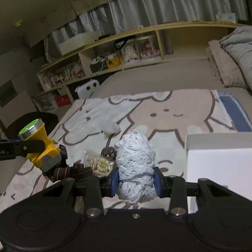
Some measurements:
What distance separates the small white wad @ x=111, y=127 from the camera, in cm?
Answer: 46cm
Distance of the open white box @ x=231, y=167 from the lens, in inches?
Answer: 10in
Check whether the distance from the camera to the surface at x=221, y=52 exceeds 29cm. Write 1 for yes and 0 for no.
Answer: 1
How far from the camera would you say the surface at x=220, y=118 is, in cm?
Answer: 38cm
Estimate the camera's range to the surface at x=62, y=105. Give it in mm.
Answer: 1626mm
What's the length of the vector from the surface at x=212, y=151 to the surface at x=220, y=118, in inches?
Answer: 5in
